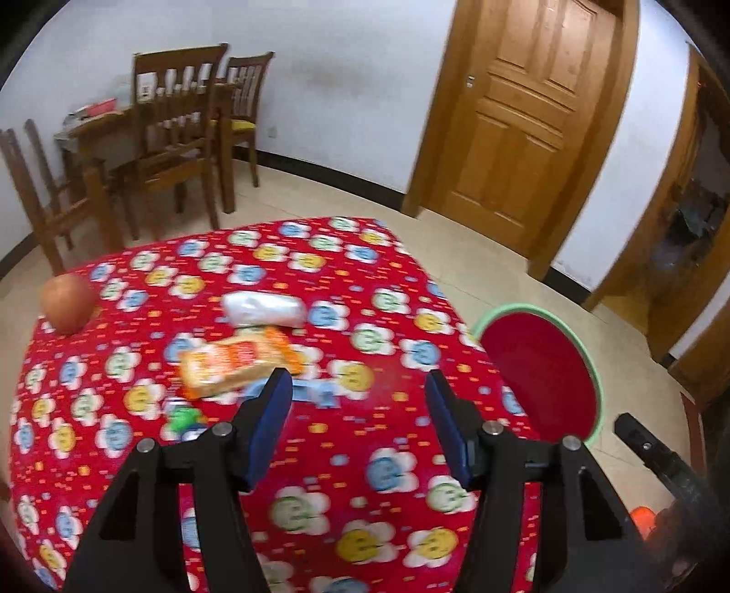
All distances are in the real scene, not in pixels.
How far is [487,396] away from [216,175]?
1607 mm

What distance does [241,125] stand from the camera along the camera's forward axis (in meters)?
1.253

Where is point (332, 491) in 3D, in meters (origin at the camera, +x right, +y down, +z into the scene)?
(-0.020, 0.131, 0.161)

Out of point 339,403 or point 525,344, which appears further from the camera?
point 525,344

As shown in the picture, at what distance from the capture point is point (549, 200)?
4.389 ft

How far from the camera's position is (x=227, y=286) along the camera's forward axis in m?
0.282

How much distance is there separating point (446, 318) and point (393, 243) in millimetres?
146

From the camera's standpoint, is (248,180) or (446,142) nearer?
(446,142)

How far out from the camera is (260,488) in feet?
0.497

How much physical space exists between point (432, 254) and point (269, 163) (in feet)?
4.781

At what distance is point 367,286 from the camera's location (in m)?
0.317

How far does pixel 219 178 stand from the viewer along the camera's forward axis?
1.242m

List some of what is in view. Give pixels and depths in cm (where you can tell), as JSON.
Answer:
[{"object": "light blue scrap", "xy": [314, 393], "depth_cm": 20.1}, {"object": "crumpled white plastic wrapper", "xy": [263, 311], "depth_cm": 23.5}, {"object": "red bin", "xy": [544, 365], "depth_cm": 40.7}, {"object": "apple", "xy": [67, 304]}, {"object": "tabletop", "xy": [365, 319], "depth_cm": 28.0}, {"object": "orange snack packet", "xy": [237, 359], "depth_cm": 19.9}]

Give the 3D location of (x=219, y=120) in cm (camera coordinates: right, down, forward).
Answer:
(-67.8, -86.4, 100.6)

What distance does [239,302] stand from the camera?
234 mm

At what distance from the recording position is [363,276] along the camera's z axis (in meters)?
0.327

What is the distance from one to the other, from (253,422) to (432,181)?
1831mm

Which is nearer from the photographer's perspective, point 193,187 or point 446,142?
point 446,142
